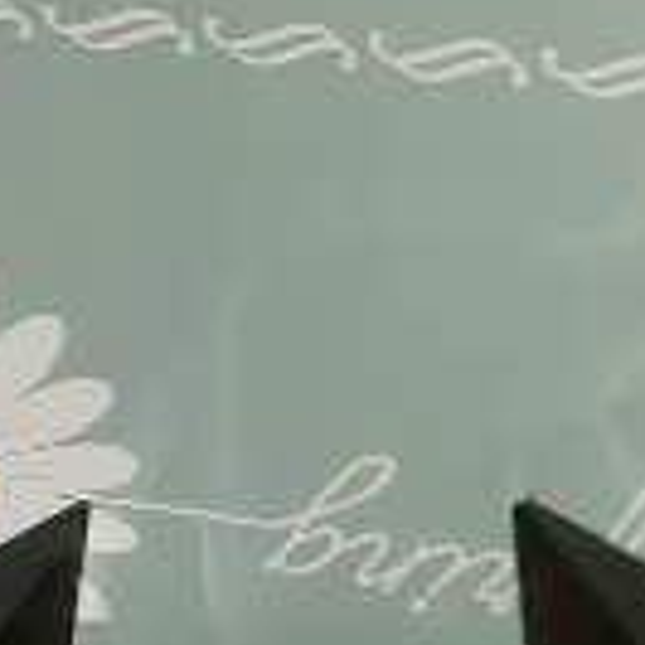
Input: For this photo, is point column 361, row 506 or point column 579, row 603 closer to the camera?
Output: point column 579, row 603
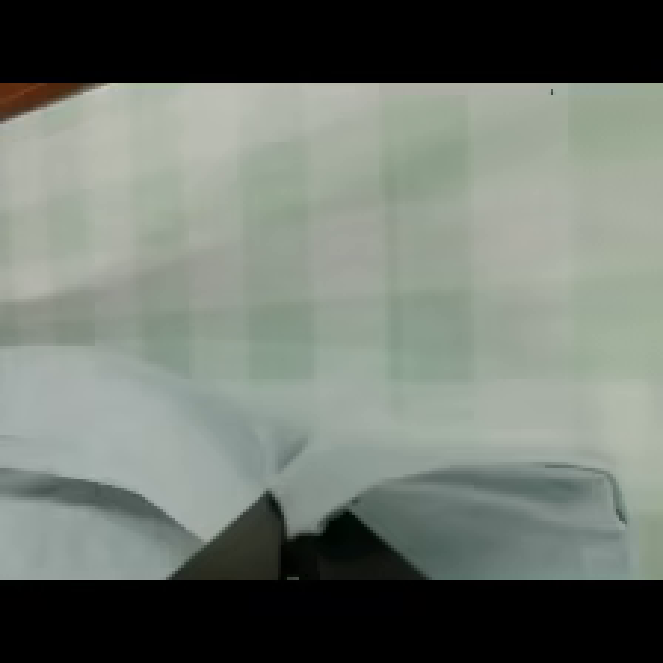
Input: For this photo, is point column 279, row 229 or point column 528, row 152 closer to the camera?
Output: point column 528, row 152
